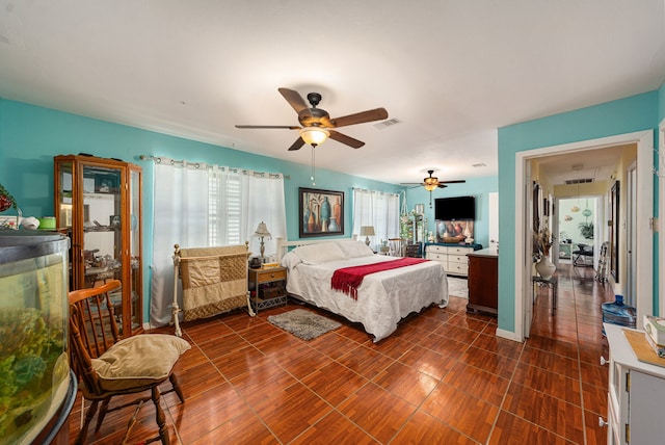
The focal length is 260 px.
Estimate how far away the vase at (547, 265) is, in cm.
364.6
